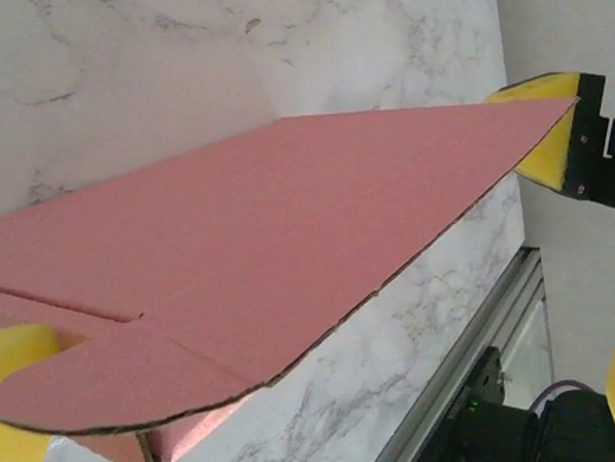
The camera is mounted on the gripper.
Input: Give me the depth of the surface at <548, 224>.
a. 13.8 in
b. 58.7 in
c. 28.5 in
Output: c
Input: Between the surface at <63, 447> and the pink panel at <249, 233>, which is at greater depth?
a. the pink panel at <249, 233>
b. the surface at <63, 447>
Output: b
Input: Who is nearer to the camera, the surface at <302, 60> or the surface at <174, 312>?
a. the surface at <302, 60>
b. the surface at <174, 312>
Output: b
